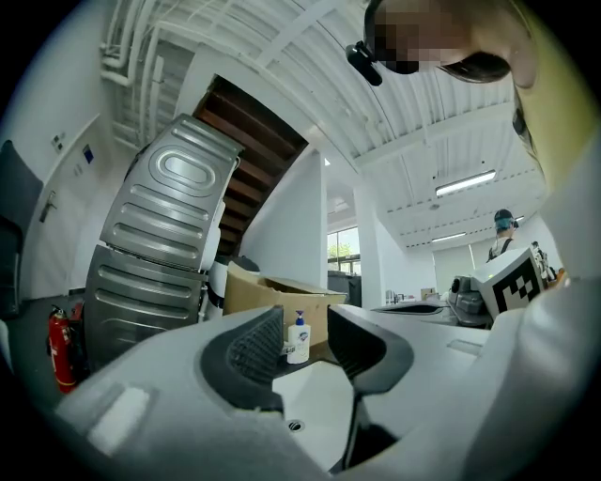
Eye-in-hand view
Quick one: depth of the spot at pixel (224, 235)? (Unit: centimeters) approx. 204.1 centimeters
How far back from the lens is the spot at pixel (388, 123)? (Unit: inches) approx. 49.0 inches
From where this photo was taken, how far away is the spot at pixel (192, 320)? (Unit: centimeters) approx. 47.1 centimeters
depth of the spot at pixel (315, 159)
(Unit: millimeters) approx. 1574 millimeters
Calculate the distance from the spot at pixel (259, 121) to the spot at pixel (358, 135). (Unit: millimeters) approx. 1188 millimeters
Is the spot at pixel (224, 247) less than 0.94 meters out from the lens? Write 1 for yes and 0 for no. 0
